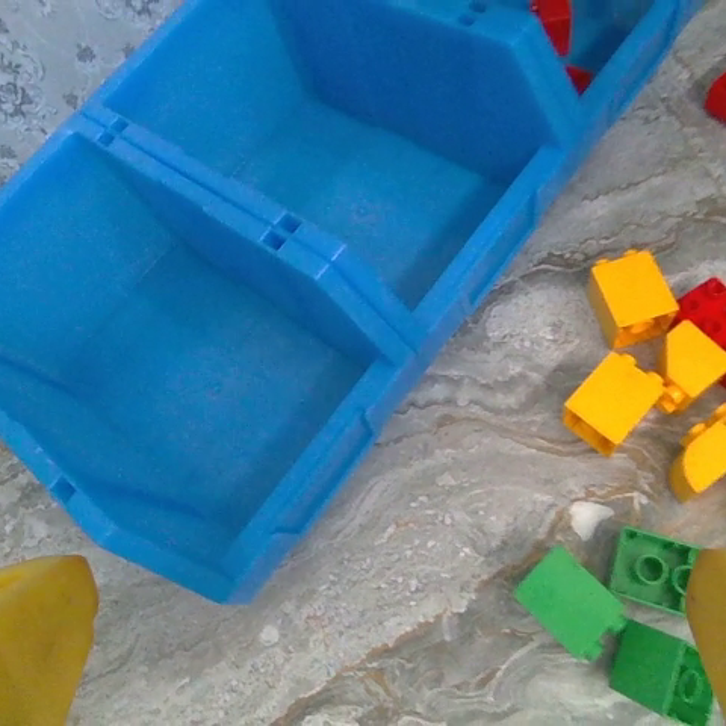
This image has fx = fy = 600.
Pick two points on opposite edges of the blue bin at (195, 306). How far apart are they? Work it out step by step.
Actual span ≈ 24.8 cm
Opposite edges: (132, 57), (458, 324)
Span in the image = sqrt((458 - 132)^2 + (324 - 57)^2) = 421 px
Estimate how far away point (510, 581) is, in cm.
30.1
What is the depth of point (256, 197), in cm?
28.3
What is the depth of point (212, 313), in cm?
39.8
